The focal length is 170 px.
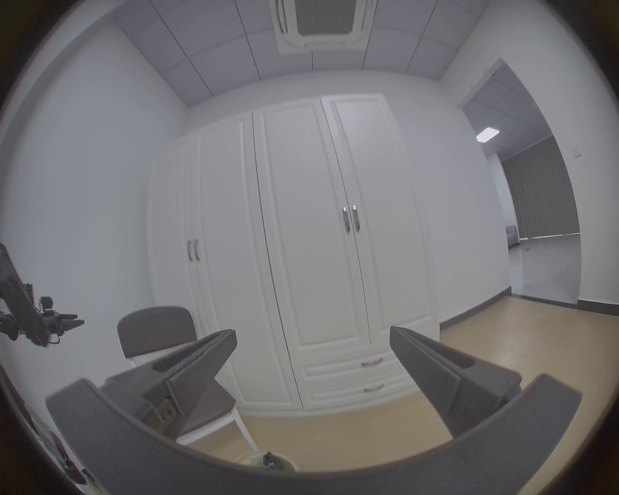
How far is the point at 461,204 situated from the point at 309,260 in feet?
5.370

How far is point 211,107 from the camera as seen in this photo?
138.8 centimetres

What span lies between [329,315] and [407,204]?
2.135ft

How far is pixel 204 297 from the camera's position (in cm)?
74.9

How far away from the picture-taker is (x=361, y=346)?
2.344ft

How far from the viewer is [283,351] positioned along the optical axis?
0.727m

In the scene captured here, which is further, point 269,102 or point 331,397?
point 269,102

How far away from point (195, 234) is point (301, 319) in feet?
2.240

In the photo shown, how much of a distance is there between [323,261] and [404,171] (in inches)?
24.08

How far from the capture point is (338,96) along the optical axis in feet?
2.457

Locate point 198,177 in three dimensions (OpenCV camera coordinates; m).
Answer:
(-0.607, -0.387, 0.771)

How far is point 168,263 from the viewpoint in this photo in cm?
76.3

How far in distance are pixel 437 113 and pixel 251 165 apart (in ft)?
7.101

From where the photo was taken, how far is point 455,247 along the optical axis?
1241 millimetres

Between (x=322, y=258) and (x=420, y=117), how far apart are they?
6.298ft

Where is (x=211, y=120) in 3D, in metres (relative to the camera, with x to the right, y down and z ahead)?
(-1.056, -1.376, 1.375)

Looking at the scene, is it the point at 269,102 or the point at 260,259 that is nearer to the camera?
the point at 260,259

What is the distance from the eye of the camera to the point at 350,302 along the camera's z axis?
0.726 m

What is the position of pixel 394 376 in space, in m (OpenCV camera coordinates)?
(0.458, 0.691, 0.698)

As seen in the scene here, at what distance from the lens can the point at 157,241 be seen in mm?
770
